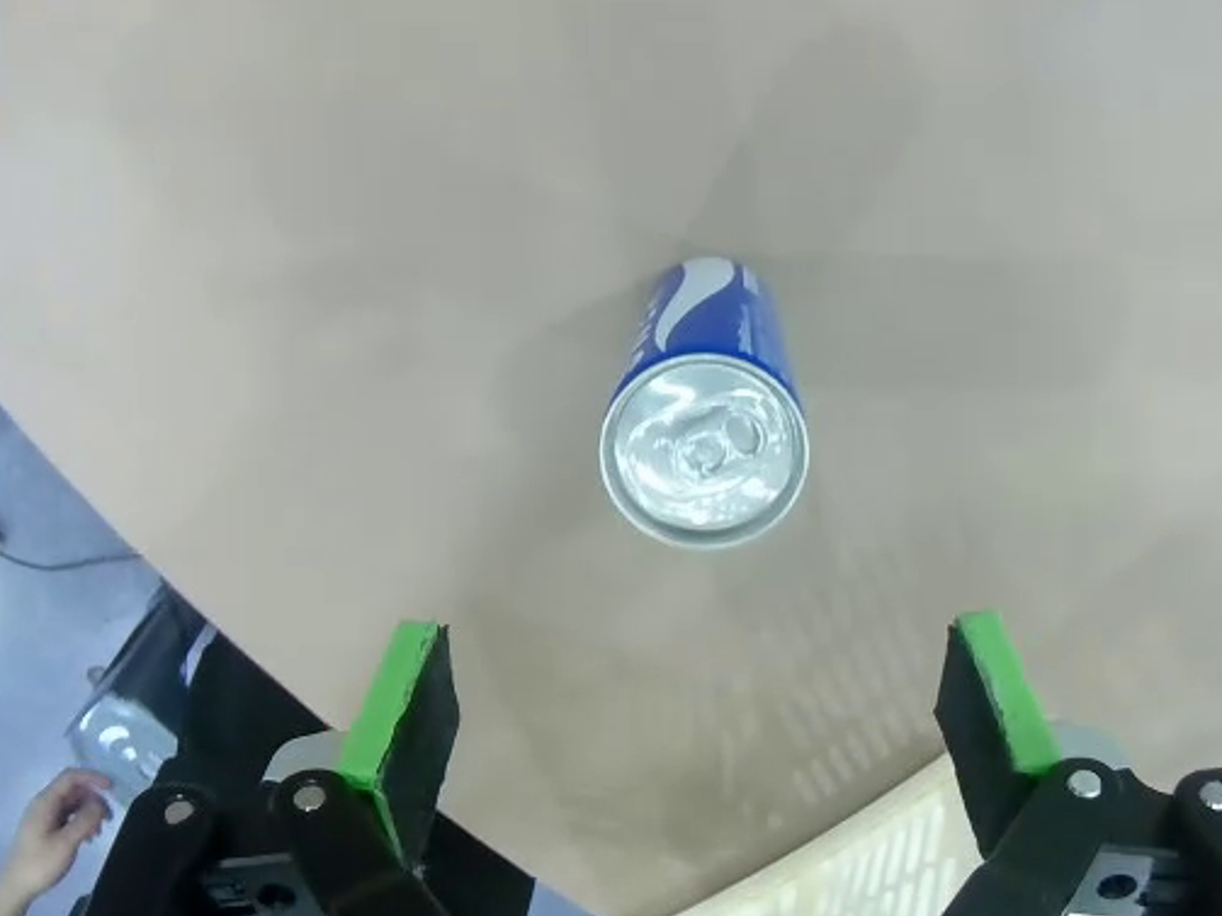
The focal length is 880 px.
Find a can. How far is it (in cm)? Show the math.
Pixel: (700, 426)
Endpoints: (611, 403), (798, 403)
Size in pixels = 798 - 611 = 187 px
Actual size ≈ 4.6 cm
Distance = focal length × actual size / size in pixels = 880 × 4.6 / 187 = 21.6 cm
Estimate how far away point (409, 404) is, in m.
0.359
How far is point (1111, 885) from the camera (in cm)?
8.2
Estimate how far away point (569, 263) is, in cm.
33.5
